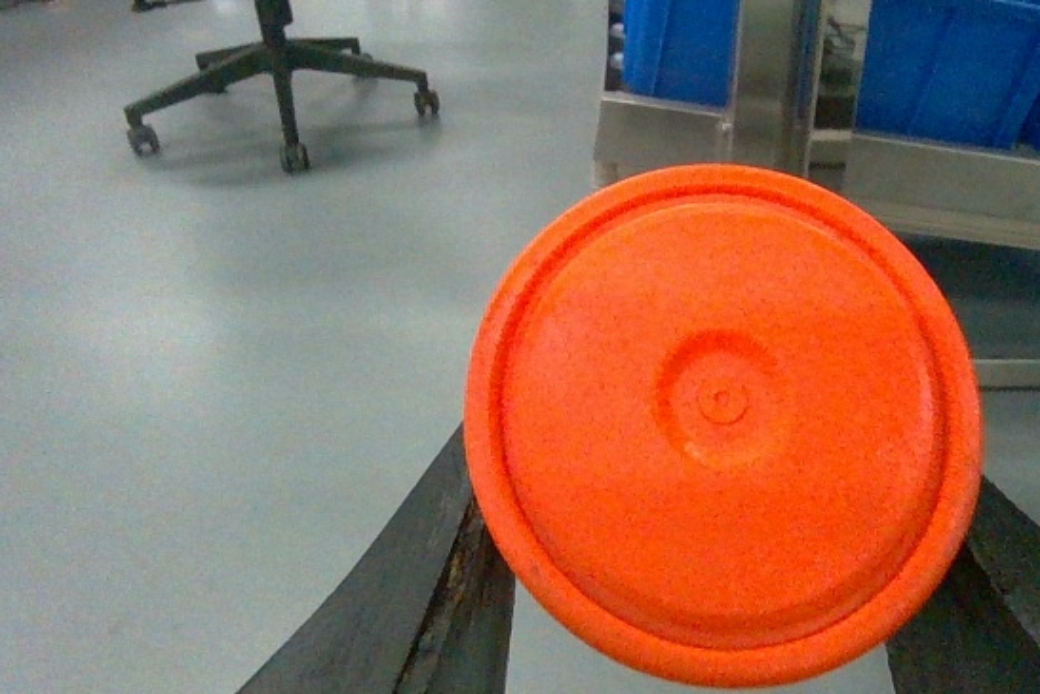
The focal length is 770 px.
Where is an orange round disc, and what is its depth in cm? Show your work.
Location: (725, 400)
Edges: (466, 425), (980, 425)
Size in pixels = 980 - 466 = 514 px
True size ≈ 4.5 cm
Depth = focal length × true size / size in pixels = 770 × 4.5 / 514 = 6.7 cm
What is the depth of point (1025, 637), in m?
0.061
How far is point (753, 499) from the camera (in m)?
0.067
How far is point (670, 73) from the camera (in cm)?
82.9
